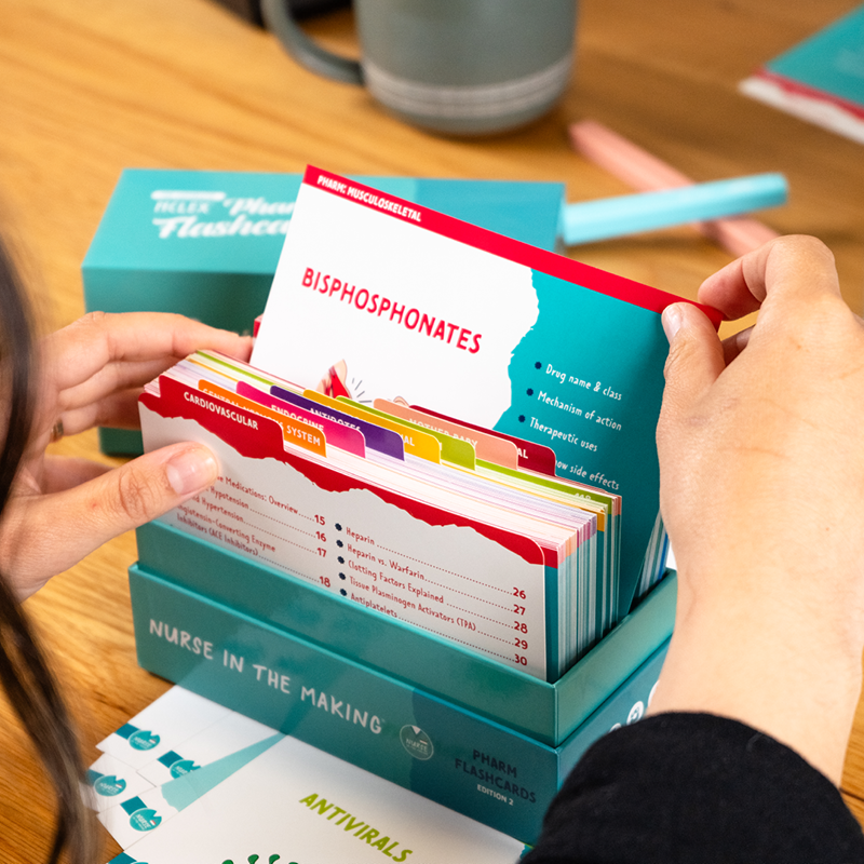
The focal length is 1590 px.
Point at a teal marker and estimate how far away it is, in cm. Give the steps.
Position in the image: (673, 206)
Edges: (565, 226), (787, 187)
Size in the image = √((787 − 565)² + (226 − 187)²) = 225 px
Actual size ≈ 10.8 cm
Depth = focal length × actual size / size in the image = 1590 × 10.8 / 225 = 76.3 cm
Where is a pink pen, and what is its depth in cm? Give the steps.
Position in the image: (658, 180)
Edges: (571, 124), (759, 245)
Size in the image = √((759 − 571)² + (245 − 124)²) = 224 px
Actual size ≈ 11.3 cm
Depth = focal length × actual size / size in the image = 1590 × 11.3 / 224 = 80.2 cm
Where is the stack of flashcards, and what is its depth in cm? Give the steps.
Position in the image: (435, 428)
Edges: (198, 354), (664, 549)
Size in the image = √((664 − 198)² + (549 − 354)²) = 505 px
Actual size ≈ 15.3 cm
Depth = focal length × actual size / size in the image = 1590 × 15.3 / 505 = 48.2 cm
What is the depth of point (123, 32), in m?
0.95
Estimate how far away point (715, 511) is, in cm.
41.9
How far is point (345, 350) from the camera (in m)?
0.51
